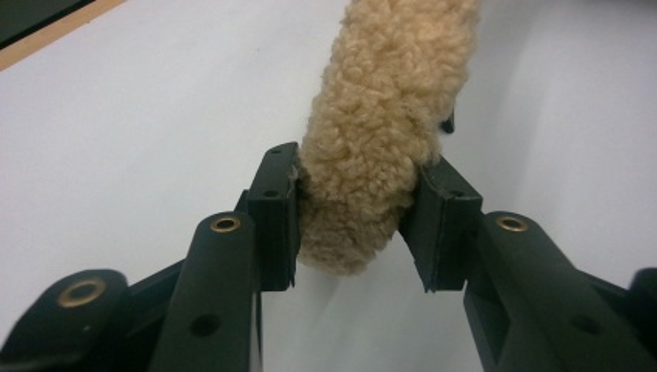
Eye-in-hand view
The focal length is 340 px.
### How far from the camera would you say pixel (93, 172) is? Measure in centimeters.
21.6

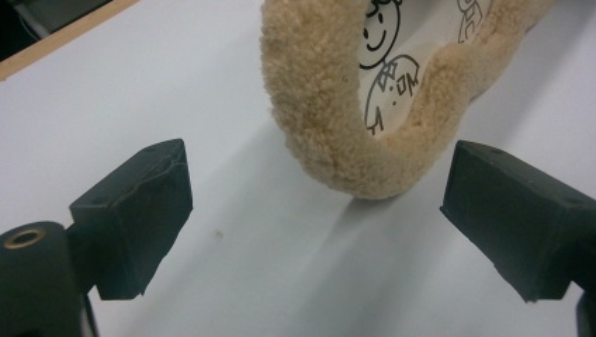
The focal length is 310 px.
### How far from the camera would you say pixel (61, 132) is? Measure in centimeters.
24.1

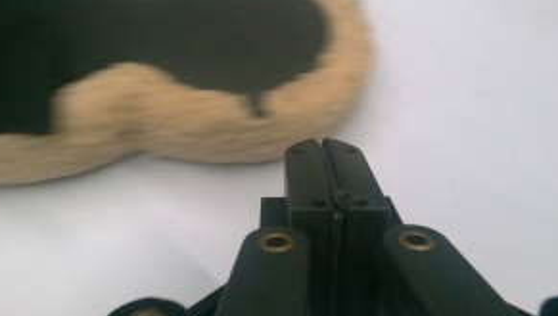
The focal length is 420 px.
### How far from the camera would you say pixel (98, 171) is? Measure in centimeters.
16.5

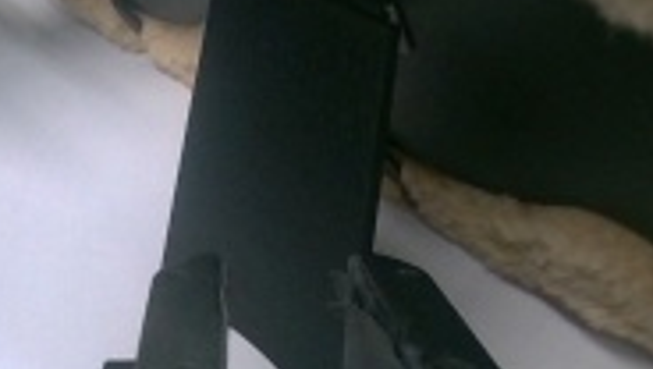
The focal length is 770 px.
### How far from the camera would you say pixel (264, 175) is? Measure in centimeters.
13.0

